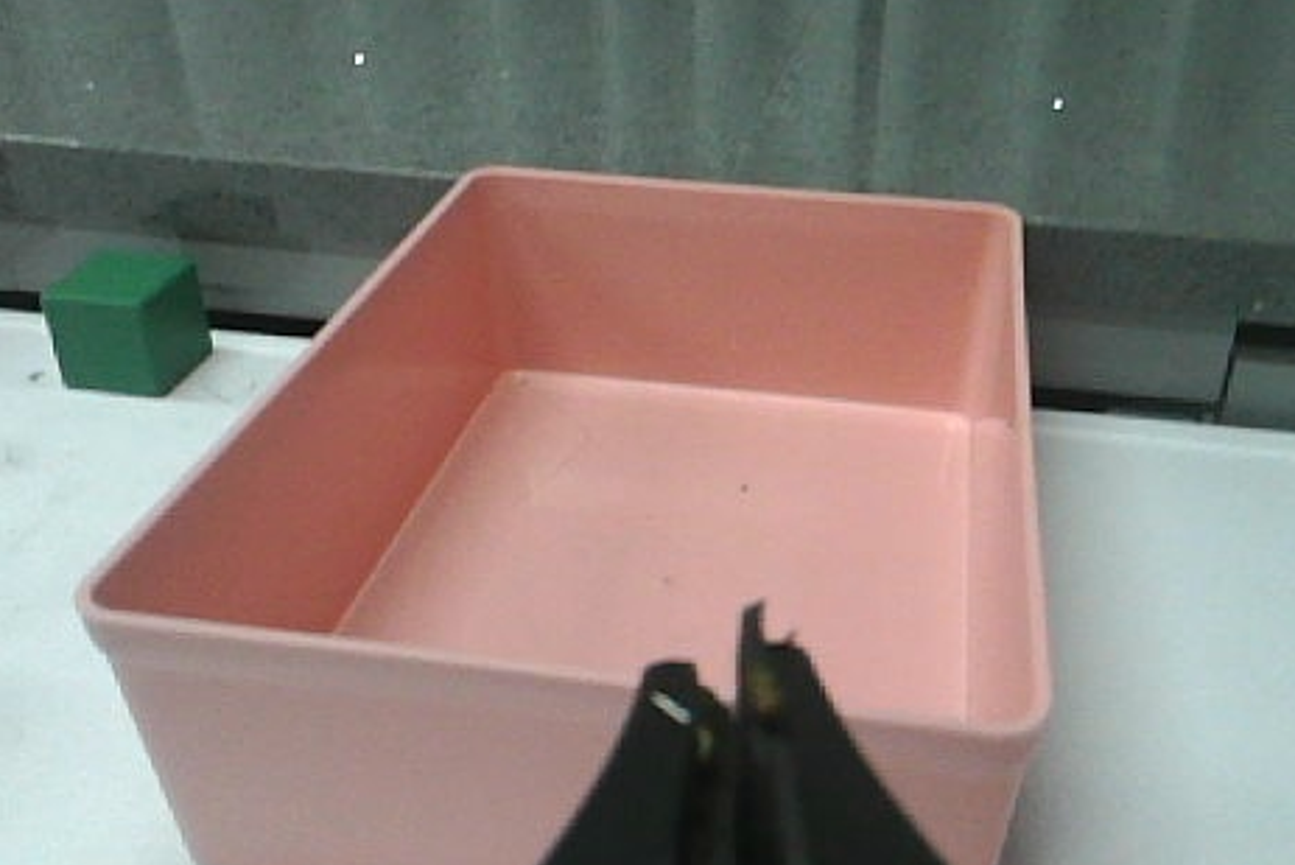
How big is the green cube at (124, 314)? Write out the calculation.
Physical size ≈ 6.8 cm
Opposite edges: (111, 253), (142, 392)
Size in pixels = √((142 - 111)² + (392 - 253)²) = 142 px
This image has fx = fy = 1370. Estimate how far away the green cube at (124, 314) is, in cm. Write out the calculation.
Depth = focal length · physical size / size in pixels = 1370 · 6.8 / 142 = 65.6 cm
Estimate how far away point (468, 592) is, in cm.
49.9
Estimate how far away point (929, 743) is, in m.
0.310
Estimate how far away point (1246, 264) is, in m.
0.579
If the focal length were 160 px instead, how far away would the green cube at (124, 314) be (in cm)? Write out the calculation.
Depth = focal length · physical size / size in pixels = 160 · 6.8 / 142 = 7.7 cm
